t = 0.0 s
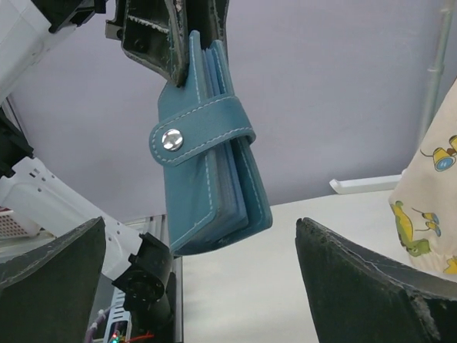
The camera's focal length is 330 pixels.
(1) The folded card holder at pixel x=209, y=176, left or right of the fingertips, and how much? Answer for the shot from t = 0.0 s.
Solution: 4 millimetres right
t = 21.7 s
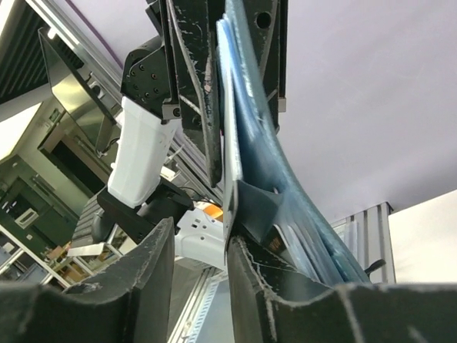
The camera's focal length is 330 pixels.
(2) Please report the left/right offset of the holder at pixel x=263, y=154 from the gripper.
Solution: 20 millimetres right
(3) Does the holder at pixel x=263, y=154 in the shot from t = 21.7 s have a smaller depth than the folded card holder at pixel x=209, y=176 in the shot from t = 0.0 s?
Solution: yes
